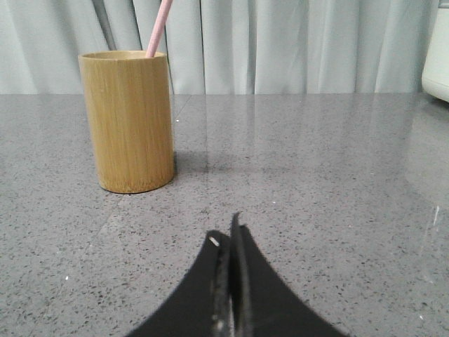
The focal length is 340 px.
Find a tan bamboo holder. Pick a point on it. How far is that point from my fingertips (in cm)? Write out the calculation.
Where the fingertips would meet: at (231, 255), depth ≈ 11.7 cm
Tan bamboo holder: at (125, 83), depth ≈ 30.5 cm
Ahead = object depth - fingertip depth = 30.5 - 11.7 = 18.8 cm
Right of the fingertips ≈ -8.8 cm
Down from the fingertips ≈ -9.9 cm
Straight-line distance = sqrt(ahead^2 + right^2 + down^2) = sqrt(18.8^2 + (-8.8)^2 + (-9.9)^2) = 23.0 cm
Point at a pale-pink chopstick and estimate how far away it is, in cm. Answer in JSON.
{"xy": [164, 14], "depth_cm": 29.4}
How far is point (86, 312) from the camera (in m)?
0.211
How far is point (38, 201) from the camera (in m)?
0.336
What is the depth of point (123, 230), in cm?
28.8
